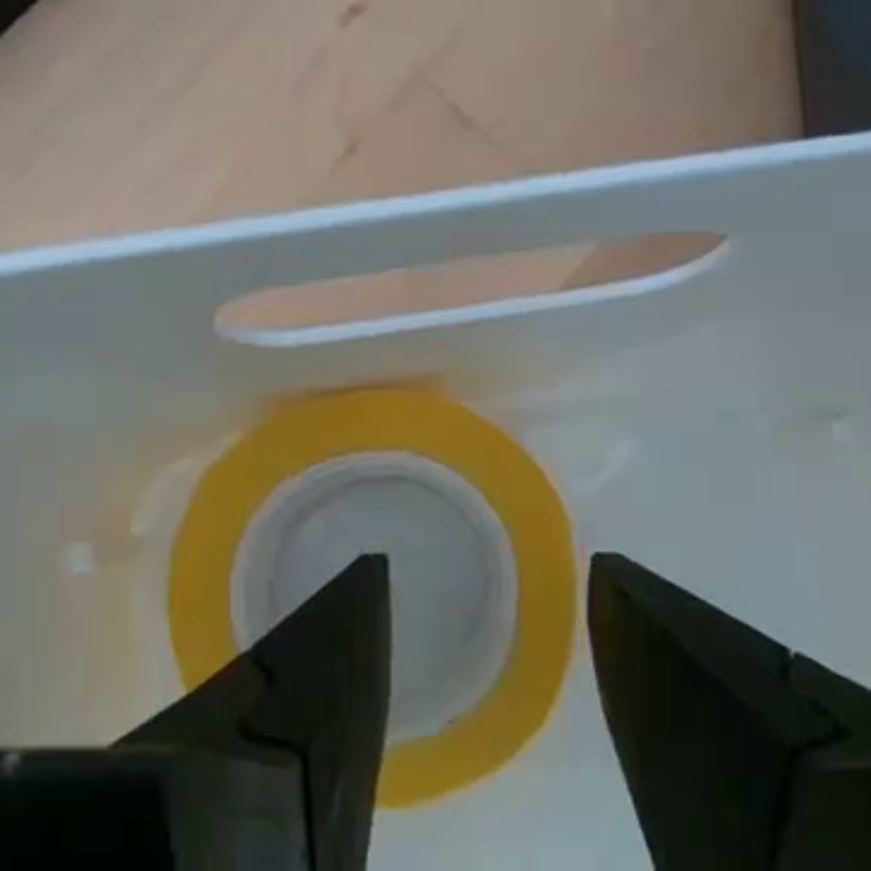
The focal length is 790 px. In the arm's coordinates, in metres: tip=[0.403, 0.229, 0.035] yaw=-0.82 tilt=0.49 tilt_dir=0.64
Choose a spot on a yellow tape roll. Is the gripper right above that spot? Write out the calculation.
Yellow tape roll: pixel (368, 429)
Going straight down, the gripper lands at: (472, 577)
Gap right in the image ≈ -0.016 m
Gap up in the image ≈ 0.022 m
Image right, in the arm's axes = (cos(yaw), sin(yaw)) = (cos(-0.82), sin(-0.82)) = (0.682, -0.731)
Image up, in the arm's axes = (-sin(yaw), cos(yaw)) = (0.731, 0.682)
Move = gap right · image right + gap up · image up = -0.016 · (0.682, -0.731) + 0.022 · (0.731, 0.682) = (0.005, 0.027) m
New position = tip + move = (0.403, 0.229) + (0.005, 0.027) = (0.408, 0.256) m
Distance to move = √(0.005² + 0.027²) = 0.027 m
Lined up (within 0.02 m)? 0.027 ≥ 0.02, so no
